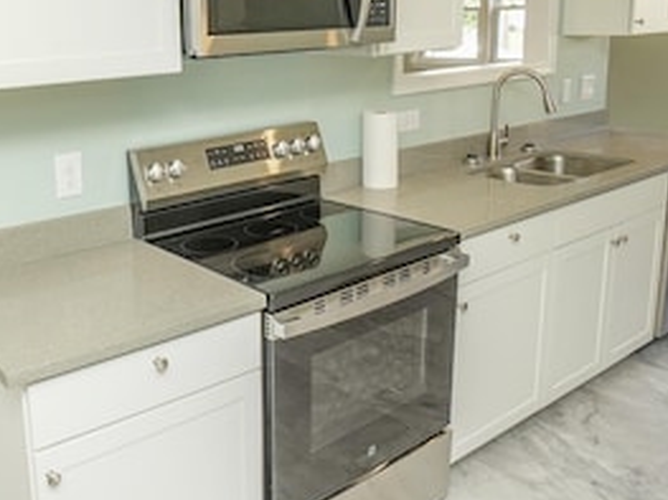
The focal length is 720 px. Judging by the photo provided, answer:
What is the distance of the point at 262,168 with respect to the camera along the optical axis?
238 cm

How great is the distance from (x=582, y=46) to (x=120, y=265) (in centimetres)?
294

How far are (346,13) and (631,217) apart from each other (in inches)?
64.9

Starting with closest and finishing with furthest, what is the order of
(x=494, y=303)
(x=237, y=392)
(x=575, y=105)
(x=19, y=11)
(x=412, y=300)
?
(x=19, y=11), (x=237, y=392), (x=412, y=300), (x=494, y=303), (x=575, y=105)

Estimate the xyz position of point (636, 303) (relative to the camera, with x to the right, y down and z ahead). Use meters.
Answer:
(1.22, 0.20, 3.39)

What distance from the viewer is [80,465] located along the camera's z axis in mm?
1485

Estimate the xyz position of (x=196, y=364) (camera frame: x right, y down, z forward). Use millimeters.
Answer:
(-319, 256, 1632)

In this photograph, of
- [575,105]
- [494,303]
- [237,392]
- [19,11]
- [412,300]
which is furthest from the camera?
[575,105]

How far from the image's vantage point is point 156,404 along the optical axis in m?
1.58

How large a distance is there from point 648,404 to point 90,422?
95.9 inches

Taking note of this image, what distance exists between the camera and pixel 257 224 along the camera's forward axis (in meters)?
2.29

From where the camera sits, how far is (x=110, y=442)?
59.9 inches

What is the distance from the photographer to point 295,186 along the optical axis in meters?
2.50

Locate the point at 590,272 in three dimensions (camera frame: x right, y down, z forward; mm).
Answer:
(923, 66, 2990)

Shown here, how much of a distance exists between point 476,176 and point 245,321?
1631mm

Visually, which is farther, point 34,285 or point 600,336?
point 600,336

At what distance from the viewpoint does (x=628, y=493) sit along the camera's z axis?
8.70ft

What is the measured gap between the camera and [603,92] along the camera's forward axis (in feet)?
13.9

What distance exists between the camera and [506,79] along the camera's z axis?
10.9 ft

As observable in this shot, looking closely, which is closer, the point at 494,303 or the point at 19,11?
the point at 19,11

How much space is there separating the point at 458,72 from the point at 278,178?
116cm

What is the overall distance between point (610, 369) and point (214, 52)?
2.42 metres

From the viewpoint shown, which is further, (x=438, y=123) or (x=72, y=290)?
(x=438, y=123)
